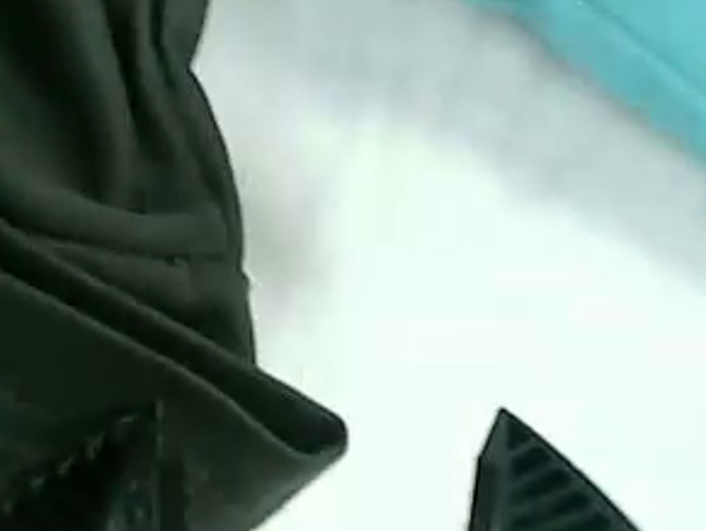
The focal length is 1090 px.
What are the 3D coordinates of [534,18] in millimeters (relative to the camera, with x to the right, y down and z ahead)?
(20, -28, 125)

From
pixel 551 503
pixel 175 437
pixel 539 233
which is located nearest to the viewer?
pixel 551 503

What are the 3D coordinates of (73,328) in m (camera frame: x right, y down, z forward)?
(-0.032, 0.007, 0.125)

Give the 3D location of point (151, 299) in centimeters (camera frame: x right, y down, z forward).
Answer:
(-2.5, 0.4, 13.2)

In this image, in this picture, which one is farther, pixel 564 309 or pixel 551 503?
pixel 564 309

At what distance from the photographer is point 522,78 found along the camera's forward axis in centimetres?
15.5

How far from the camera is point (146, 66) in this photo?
0.428 feet

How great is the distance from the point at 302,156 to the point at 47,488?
5.8cm

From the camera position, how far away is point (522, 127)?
156 mm

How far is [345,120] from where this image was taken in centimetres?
14.8

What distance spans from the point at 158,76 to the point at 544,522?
6.8 centimetres

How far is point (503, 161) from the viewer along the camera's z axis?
0.156 m

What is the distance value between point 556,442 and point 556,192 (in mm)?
37

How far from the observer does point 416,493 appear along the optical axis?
0.160 meters

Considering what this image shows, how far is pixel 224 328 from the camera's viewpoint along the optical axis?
137 millimetres

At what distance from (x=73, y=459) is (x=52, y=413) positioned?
0.044 ft

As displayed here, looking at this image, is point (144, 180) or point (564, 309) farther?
point (564, 309)

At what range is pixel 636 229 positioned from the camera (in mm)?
164

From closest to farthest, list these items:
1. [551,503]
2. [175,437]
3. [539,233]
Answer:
[551,503] < [175,437] < [539,233]

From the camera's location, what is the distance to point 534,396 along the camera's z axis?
16.3 cm

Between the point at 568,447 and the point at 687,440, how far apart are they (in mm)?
20

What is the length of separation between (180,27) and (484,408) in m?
0.070

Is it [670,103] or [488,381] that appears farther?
[488,381]
